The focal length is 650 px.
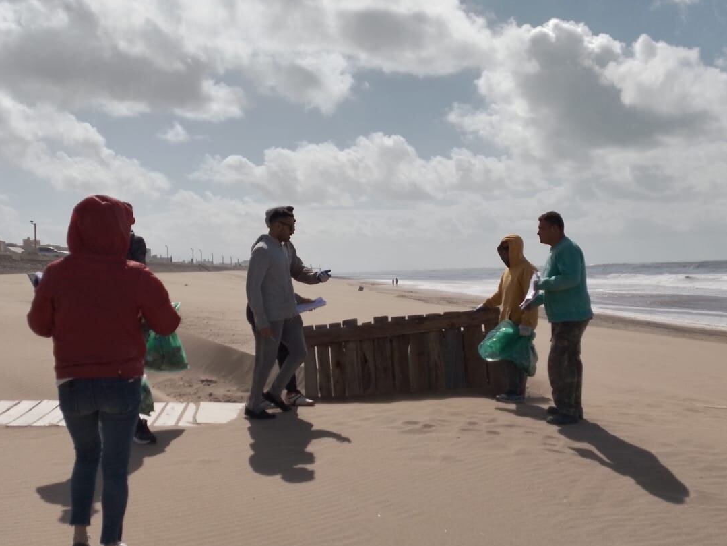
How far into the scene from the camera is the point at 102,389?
3171 millimetres

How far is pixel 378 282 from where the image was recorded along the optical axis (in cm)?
7920

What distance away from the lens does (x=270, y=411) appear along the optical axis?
693cm

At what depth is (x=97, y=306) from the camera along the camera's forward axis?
3164 mm

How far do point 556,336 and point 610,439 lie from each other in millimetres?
1081

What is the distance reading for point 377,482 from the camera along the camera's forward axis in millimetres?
4759

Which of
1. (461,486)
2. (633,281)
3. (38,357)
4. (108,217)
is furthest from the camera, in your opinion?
(633,281)

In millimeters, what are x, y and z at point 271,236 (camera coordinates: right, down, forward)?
(-880, -341, 6375)

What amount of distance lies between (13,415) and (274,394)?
2.83 meters

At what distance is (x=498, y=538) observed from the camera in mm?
3798

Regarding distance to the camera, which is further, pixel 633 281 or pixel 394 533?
pixel 633 281

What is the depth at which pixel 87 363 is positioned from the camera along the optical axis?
10.3 ft

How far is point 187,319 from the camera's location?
51.4 feet

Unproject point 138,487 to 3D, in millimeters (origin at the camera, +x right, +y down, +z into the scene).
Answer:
(-1621, 1552, 4759)

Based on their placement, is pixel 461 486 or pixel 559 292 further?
pixel 559 292

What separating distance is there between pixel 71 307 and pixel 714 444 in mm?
5506

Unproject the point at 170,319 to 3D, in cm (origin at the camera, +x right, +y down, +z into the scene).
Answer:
(-96, 24, 330)

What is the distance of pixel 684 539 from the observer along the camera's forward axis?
3840 mm

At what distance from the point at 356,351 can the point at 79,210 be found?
502 centimetres

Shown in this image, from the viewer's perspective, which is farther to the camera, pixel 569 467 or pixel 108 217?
pixel 569 467

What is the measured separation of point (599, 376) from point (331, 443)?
6566 mm

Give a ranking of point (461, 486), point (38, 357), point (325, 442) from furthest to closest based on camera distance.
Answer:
1. point (38, 357)
2. point (325, 442)
3. point (461, 486)

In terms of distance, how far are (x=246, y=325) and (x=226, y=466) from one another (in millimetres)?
10104
